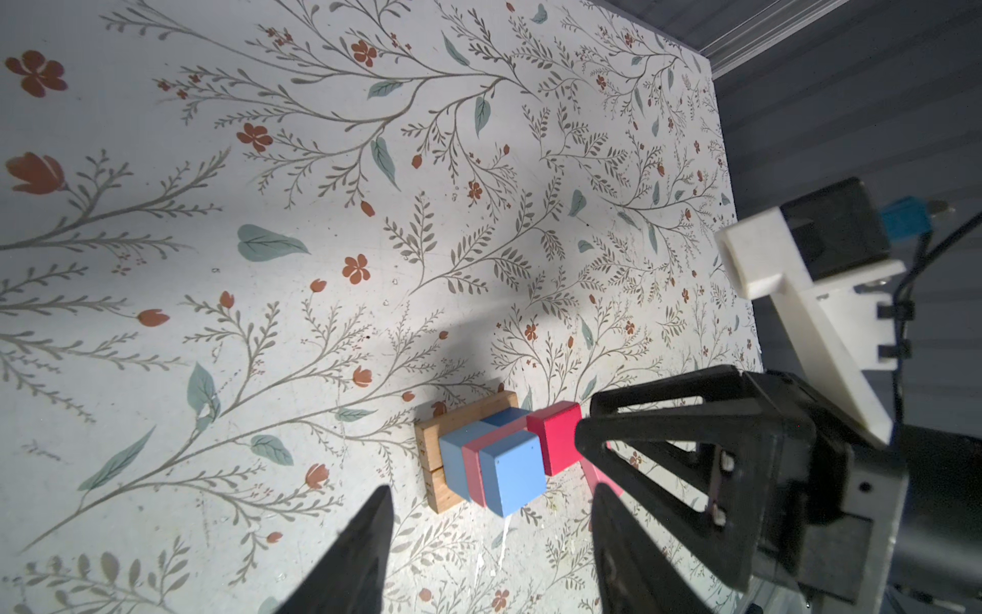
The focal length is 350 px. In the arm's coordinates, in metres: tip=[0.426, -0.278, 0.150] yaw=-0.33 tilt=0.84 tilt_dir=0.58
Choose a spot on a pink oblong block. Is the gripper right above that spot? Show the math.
Pink oblong block: at (472, 451)
Going straight down, the gripper lands at: (359, 434)
Offset right in the image ≈ 0.044 m
Offset up in the image ≈ -0.004 m
Image right, in the arm's axes = (cos(yaw), sin(yaw)) = (cos(-0.33), sin(-0.33)) = (0.946, -0.324)
Image up, in the arm's axes = (-sin(yaw), cos(yaw)) = (0.324, 0.946)
Move = offset right · image right + offset up · image up = 0.044 · (0.946, -0.324) + (-0.004) · (0.324, 0.946) = (0.040, -0.018) m
Goal = tip + move = (0.426, -0.278) + (0.040, -0.018) = (0.466, -0.296) m
Distance to move = √(0.040² + (-0.018)²) = 0.044 m
Lined up (within 0.02 m)? 0.044 ≥ 0.02, so no
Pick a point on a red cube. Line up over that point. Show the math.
Red cube: at (554, 420)
Going straight down, the gripper lands at: (359, 434)
Offset right in the image ≈ 0.084 m
Offset up in the image ≈ 0.009 m
Image right, in the arm's axes = (cos(yaw), sin(yaw)) = (cos(-0.33), sin(-0.33)) = (0.946, -0.324)
Image up, in the arm's axes = (-sin(yaw), cos(yaw)) = (0.324, 0.946)
Move = offset right · image right + offset up · image up = 0.084 · (0.946, -0.324) + 0.009 · (0.324, 0.946) = (0.082, -0.019) m
Goal = tip + move = (0.426, -0.278) + (0.082, -0.019) = (0.508, -0.297) m
Distance to move = √(0.082² + (-0.019)²) = 0.084 m
Lined up before the move (within 0.02 m)? 0.084 ≥ 0.02, so no
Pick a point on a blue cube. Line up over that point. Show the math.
Blue cube: at (513, 472)
Going straight down, the gripper lands at: (359, 434)
Offset right in the image ≈ 0.056 m
Offset up in the image ≈ -0.012 m
Image right, in the arm's axes = (cos(yaw), sin(yaw)) = (cos(-0.33), sin(-0.33)) = (0.946, -0.324)
Image up, in the arm's axes = (-sin(yaw), cos(yaw)) = (0.324, 0.946)
Move = offset right · image right + offset up · image up = 0.056 · (0.946, -0.324) + (-0.012) · (0.324, 0.946) = (0.049, -0.029) m
Goal = tip + move = (0.426, -0.278) + (0.049, -0.029) = (0.475, -0.307) m
Distance to move = √(0.049² + (-0.029)²) = 0.057 m
Lined up before the move (within 0.02 m)? 0.057 ≥ 0.02, so no
